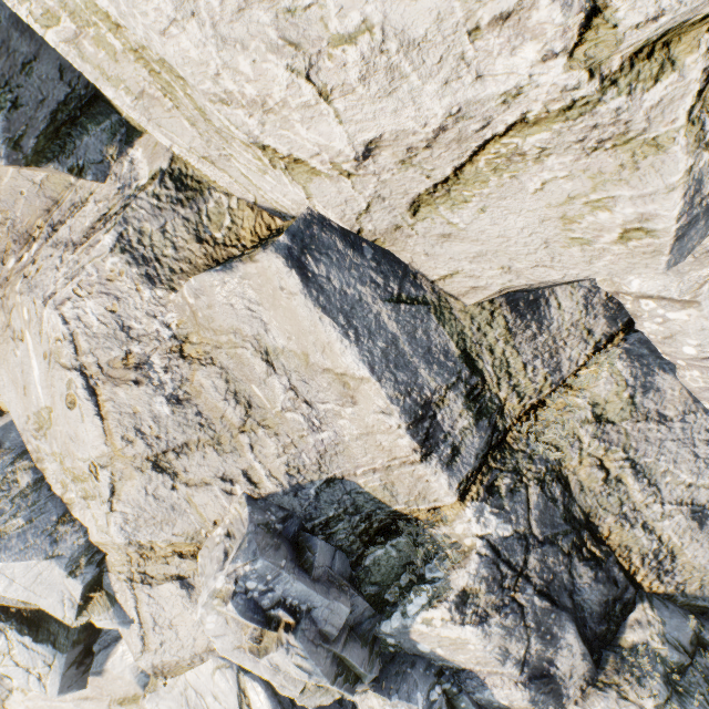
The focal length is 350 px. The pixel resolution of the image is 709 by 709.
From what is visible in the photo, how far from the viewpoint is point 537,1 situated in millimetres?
2625

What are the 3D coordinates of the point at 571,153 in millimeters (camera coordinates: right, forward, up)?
(2187, 3580, 2031)

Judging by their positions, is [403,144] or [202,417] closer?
[403,144]

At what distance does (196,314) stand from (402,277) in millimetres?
3636

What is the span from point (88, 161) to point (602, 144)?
774 centimetres

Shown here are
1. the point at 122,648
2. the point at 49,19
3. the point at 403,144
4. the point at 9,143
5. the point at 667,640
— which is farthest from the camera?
the point at 122,648

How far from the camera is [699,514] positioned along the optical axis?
693cm

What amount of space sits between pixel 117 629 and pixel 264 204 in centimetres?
1068

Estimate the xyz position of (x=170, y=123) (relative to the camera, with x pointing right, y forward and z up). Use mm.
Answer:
(-2612, 5020, 3271)

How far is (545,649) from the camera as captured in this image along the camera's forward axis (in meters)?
6.76

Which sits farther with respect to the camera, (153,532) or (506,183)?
(153,532)

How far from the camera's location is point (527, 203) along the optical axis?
4211 millimetres

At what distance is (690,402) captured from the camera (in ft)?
21.2

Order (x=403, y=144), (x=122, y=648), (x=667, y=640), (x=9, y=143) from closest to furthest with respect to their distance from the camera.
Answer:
(x=403, y=144)
(x=9, y=143)
(x=667, y=640)
(x=122, y=648)

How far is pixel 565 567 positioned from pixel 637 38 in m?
7.95

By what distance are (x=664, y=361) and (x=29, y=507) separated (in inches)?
532

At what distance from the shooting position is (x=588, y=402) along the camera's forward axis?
645cm

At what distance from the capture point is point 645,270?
4.14 meters

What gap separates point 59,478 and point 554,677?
37.0ft

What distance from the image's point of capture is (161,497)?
7.23 m

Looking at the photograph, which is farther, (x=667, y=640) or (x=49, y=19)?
(x=667, y=640)

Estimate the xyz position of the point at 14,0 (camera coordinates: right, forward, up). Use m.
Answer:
(-4.33, 4.52, 4.52)

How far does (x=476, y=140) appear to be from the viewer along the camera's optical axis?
3.71 m
